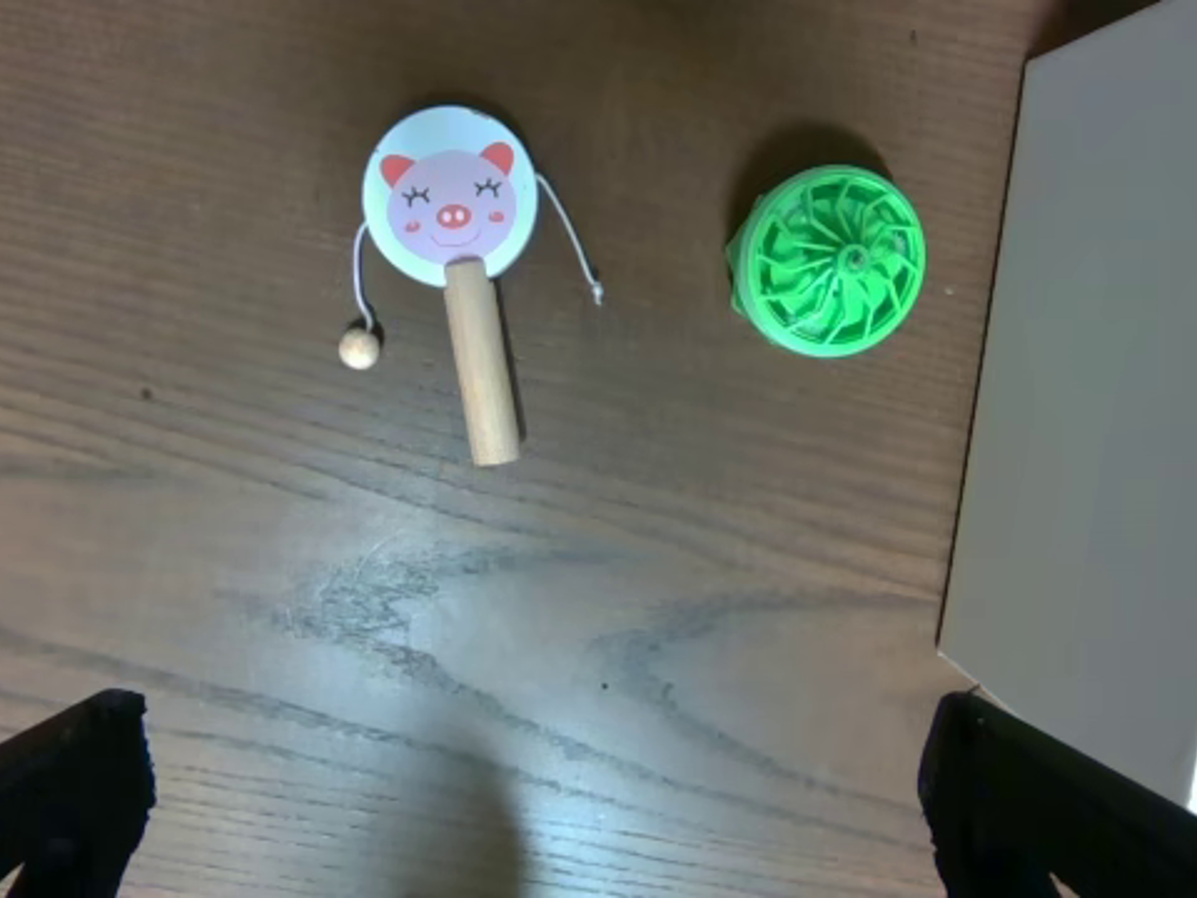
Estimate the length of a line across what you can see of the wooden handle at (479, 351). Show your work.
Real span ≈ 5.9 cm
Edges: (464, 260), (498, 462)
Span in pixels = √((498 - 464)² + (462 - 260)²) = 205 px
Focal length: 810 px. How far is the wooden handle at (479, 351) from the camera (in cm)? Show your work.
Distance = focal length × real span / span in pixels = 810 × 5.9 / 205 = 23.3 cm
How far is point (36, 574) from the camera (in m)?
0.26
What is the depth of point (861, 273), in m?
0.22
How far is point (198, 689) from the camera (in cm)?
26.5
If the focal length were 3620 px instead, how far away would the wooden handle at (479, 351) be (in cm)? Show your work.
Distance = focal length × real span / span in pixels = 3620 × 5.9 / 205 = 104.2 cm
